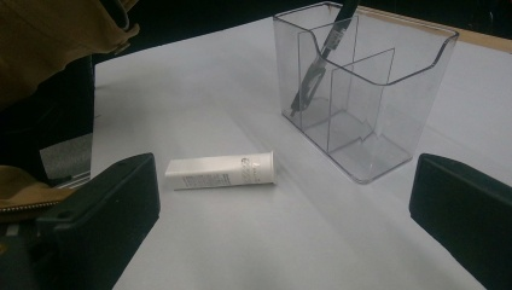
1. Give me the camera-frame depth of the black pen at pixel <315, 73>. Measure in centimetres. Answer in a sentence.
From the lens, the black pen at pixel <315, 73> is about 19.7 centimetres away.
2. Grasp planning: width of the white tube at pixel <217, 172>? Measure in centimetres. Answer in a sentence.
To fit around the white tube at pixel <217, 172>, the fingers should spread 2.2 centimetres.
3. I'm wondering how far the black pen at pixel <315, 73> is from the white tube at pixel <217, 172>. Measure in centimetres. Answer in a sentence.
The white tube at pixel <217, 172> and the black pen at pixel <315, 73> sit about 10.6 centimetres from each other.
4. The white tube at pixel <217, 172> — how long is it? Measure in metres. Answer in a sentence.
At full length, the white tube at pixel <217, 172> measures close to 0.086 metres.
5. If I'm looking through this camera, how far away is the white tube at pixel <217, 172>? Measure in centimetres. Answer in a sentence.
The white tube at pixel <217, 172> has a depth from the camera of 20.5 centimetres.
